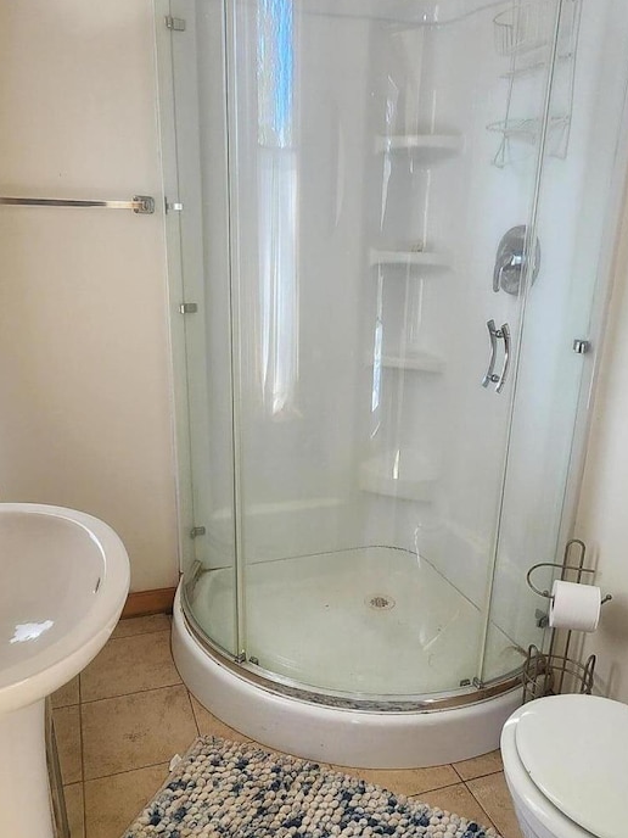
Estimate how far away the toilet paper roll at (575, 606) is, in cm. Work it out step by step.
Edge pixels: (549, 606), (601, 606)
Actual size: about 12.1 cm
Size in pixels = 601 - 549 = 52 px
Focal length: about 710 px
Distance from the camera = focal length * actual size / size in pixels = 710 * 12.1 / 52 = 165.2 cm
